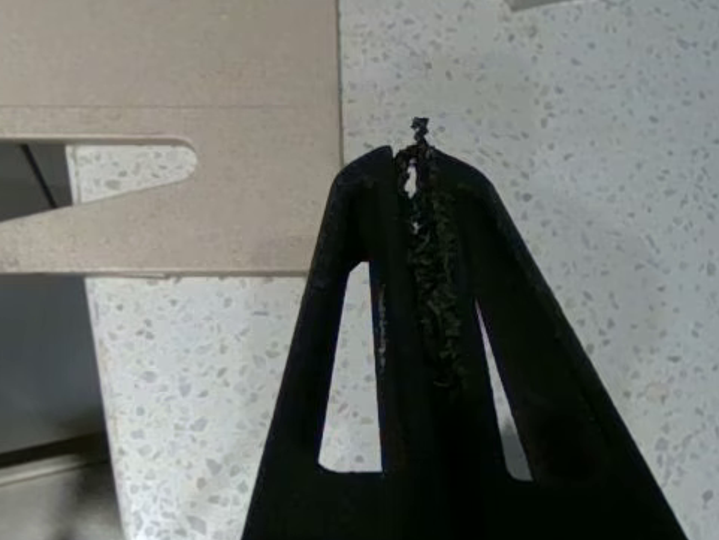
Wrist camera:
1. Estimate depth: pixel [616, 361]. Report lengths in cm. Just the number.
30.8
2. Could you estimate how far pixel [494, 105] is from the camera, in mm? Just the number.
337
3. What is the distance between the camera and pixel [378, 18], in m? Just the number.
0.346
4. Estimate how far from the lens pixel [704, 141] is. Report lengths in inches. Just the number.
13.4
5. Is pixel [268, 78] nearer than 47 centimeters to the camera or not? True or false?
True
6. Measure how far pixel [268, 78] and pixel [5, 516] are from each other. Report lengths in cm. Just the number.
92.6
